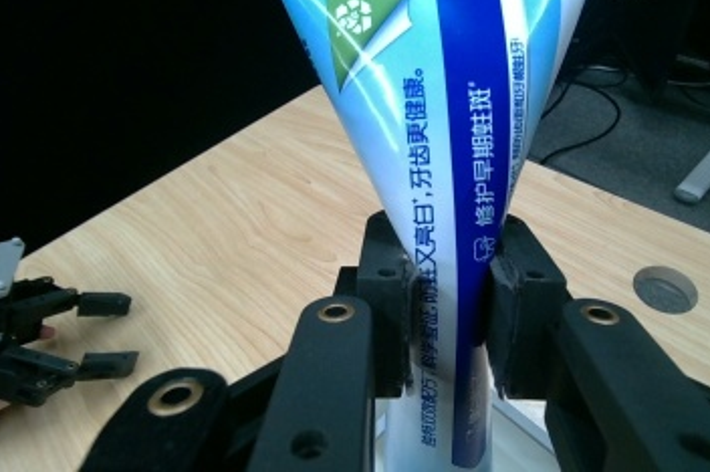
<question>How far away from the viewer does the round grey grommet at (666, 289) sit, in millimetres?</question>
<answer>380mm</answer>
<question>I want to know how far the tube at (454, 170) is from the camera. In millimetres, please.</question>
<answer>78mm</answer>
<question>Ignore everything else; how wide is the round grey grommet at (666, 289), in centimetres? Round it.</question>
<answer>5cm</answer>
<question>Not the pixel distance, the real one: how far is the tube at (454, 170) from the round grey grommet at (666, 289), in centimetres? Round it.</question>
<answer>38cm</answer>
